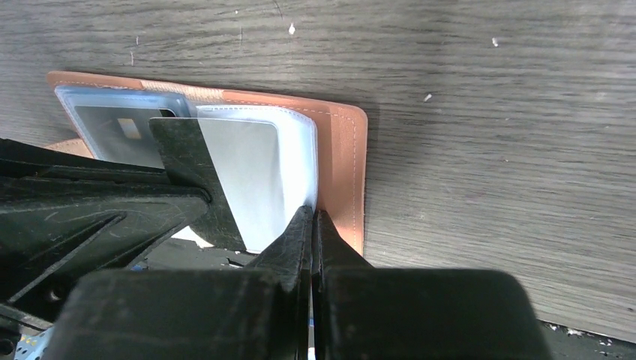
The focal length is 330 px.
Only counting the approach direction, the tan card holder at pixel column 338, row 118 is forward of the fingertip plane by 1 cm.
